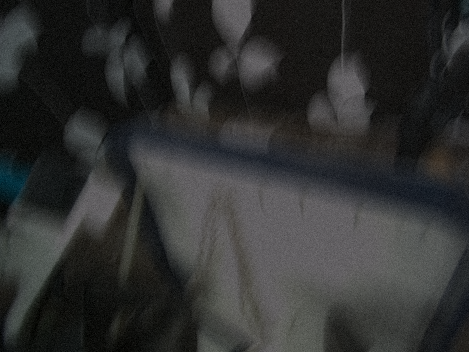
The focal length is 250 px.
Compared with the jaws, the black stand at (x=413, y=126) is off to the right.
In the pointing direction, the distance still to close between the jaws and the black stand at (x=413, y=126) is 12 cm.
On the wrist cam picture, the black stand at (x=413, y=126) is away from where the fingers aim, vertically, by 4 cm up.
